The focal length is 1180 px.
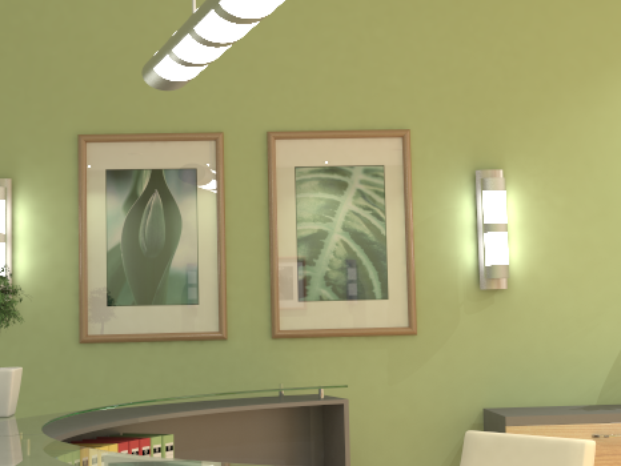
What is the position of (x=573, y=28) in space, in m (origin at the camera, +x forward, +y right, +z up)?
(5.87, 1.31, 1.02)

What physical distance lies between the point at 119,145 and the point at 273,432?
1565mm

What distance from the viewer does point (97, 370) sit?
18.3 ft

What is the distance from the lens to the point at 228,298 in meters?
5.66

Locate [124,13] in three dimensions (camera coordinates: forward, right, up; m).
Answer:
(5.72, -0.91, 1.07)

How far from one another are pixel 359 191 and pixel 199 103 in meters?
0.89

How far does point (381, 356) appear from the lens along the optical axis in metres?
5.69

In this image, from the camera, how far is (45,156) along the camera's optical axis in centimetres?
564

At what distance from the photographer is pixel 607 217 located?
581cm

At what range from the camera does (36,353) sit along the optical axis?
5.58 metres

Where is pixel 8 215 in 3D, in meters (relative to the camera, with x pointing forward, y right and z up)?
(5.58, -1.43, 0.09)

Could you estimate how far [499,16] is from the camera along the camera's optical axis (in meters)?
5.85

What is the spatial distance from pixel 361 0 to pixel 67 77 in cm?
149

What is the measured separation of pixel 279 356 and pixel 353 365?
1.18 ft

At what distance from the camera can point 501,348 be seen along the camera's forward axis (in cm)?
574

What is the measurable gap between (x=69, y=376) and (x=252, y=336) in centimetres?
88

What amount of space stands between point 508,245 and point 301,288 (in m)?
1.03

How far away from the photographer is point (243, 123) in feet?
18.8
